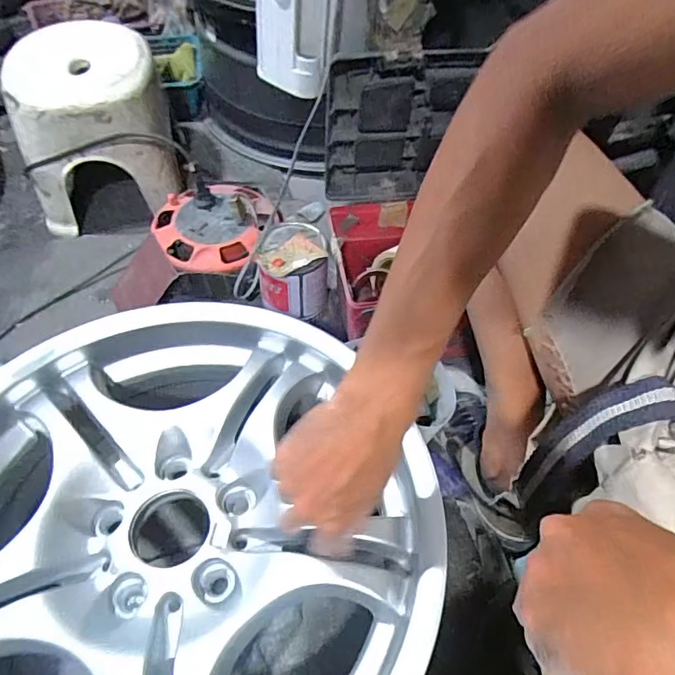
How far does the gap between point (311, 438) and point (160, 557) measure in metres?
0.351

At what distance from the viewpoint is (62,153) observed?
746 millimetres

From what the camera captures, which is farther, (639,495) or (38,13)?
(38,13)

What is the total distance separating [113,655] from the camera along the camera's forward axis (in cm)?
36.7

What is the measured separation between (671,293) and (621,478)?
0.175 metres

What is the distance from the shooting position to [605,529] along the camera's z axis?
20.0 cm

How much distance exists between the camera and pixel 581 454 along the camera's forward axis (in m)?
0.373

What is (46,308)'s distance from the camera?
30.57 inches

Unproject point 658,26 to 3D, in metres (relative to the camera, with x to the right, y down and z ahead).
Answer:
(0.151, -0.145, 0.236)

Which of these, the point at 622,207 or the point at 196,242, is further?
the point at 196,242

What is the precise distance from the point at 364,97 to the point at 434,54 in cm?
9.3

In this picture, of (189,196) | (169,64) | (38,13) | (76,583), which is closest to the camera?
(76,583)

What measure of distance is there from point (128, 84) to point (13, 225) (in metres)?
0.322

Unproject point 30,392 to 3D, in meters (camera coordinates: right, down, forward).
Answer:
(-0.303, 0.055, 0.499)

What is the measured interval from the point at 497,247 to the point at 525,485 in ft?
0.842

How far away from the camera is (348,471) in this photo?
335 millimetres

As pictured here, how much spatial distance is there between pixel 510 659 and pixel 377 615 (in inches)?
9.92

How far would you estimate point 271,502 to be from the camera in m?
0.436

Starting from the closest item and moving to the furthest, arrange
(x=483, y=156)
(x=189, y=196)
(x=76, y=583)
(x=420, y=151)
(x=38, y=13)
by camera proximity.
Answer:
(x=483, y=156)
(x=76, y=583)
(x=420, y=151)
(x=189, y=196)
(x=38, y=13)

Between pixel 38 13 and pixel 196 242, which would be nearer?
pixel 196 242

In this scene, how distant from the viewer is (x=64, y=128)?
0.723 m

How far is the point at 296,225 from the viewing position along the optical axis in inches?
29.44

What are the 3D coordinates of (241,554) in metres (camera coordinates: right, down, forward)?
(-0.081, 0.184, 0.418)
